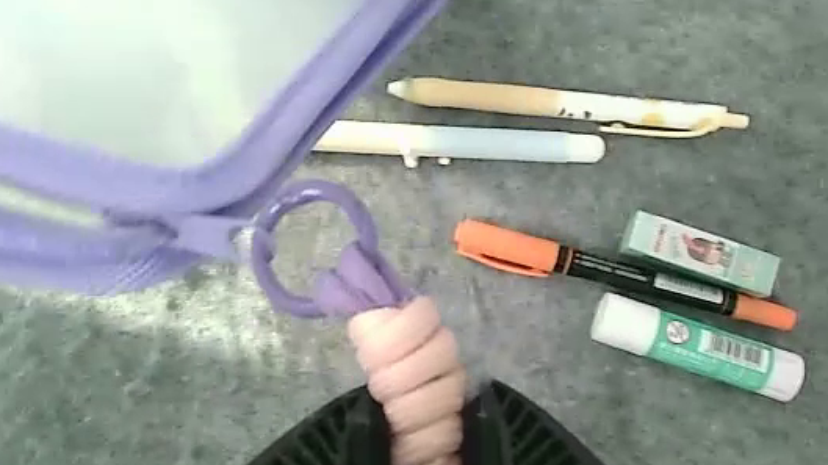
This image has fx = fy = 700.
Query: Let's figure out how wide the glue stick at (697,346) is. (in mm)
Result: around 19 mm
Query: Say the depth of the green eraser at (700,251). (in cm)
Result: around 27.0 cm
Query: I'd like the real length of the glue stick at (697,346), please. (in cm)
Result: around 8.2 cm
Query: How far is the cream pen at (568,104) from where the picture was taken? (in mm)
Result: around 281 mm
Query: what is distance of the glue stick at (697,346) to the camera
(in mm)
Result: around 268 mm
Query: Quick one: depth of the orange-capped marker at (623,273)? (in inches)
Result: around 10.9 in
